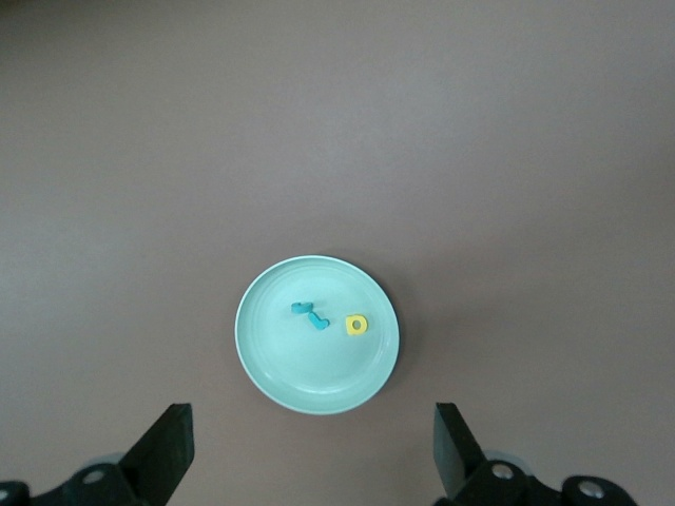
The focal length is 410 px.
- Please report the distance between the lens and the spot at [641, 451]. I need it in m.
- 0.484 m.
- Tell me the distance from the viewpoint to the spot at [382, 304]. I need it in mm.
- Roughly 474 mm.
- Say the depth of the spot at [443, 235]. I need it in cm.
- 47.3 cm from the camera.
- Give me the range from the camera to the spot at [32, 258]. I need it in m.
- Around 0.540 m.
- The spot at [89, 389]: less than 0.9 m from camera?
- yes
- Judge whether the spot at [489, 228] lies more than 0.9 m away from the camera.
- no
